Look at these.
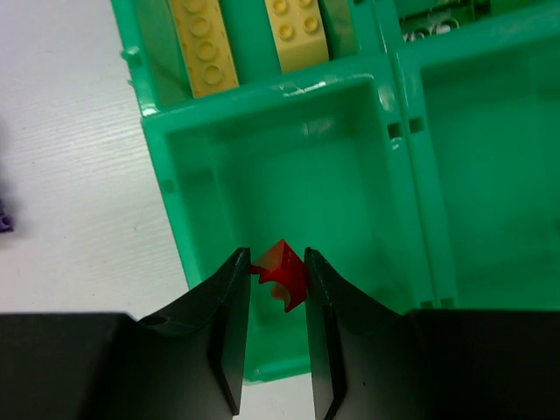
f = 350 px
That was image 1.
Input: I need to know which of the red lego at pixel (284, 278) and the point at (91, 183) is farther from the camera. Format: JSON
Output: {"result": "point at (91, 183)"}
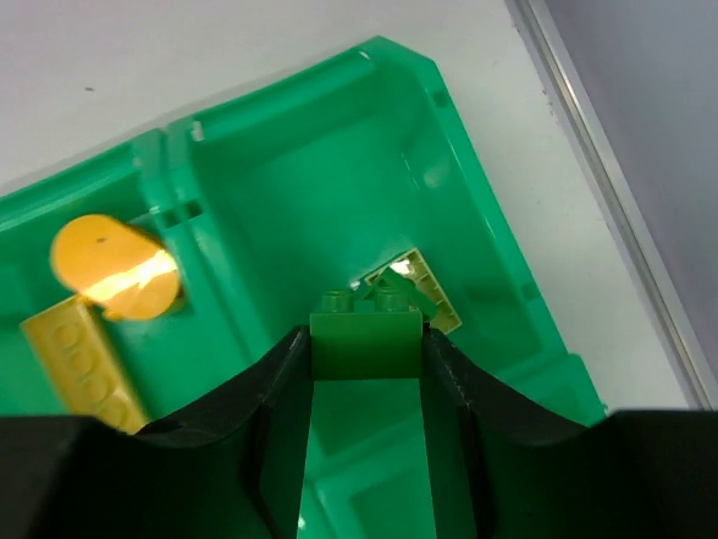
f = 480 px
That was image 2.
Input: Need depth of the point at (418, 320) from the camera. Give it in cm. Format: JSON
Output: {"result_cm": 13.9}
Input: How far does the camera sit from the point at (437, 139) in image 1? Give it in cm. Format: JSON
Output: {"result_cm": 23.3}
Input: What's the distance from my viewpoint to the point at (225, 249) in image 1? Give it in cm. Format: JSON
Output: {"result_cm": 22.0}
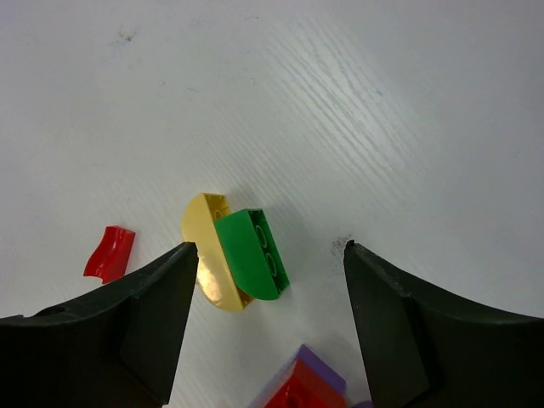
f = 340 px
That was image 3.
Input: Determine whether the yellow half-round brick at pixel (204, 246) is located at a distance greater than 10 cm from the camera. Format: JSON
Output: {"result": true}
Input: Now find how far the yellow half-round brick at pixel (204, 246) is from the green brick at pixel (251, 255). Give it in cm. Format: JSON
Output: {"result_cm": 2.5}
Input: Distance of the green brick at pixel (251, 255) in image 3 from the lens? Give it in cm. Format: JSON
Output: {"result_cm": 16.6}
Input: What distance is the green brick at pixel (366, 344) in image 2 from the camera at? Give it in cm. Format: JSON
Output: {"result_cm": 13.8}
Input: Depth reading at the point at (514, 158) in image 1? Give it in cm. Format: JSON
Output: {"result_cm": 23.2}
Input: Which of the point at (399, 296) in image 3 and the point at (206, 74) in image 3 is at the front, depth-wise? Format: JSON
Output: {"result": "point at (399, 296) in image 3"}
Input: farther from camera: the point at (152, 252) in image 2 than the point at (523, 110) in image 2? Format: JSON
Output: {"result": false}
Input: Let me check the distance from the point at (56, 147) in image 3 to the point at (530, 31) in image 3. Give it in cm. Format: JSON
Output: {"result_cm": 29.0}
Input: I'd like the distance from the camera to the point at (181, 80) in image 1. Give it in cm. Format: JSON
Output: {"result_cm": 21.2}
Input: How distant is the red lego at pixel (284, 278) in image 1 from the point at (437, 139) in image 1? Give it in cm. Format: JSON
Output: {"result_cm": 16.5}
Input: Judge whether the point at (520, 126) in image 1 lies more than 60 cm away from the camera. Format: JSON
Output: {"result": false}
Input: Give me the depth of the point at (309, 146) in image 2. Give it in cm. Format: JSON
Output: {"result_cm": 26.9}
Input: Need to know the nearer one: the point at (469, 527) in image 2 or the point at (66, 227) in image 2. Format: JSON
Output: {"result": "point at (469, 527) in image 2"}
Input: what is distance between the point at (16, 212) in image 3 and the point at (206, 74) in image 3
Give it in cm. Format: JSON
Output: {"result_cm": 16.9}
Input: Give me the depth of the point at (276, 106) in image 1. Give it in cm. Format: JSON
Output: {"result_cm": 16.1}
